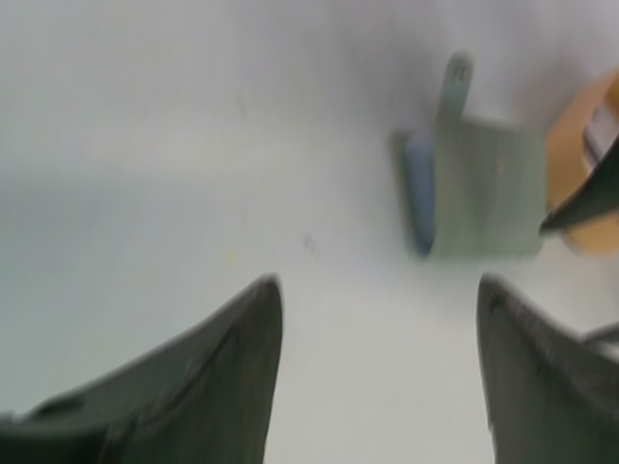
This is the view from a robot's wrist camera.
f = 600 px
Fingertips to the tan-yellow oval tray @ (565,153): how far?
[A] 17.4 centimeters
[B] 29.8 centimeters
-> B
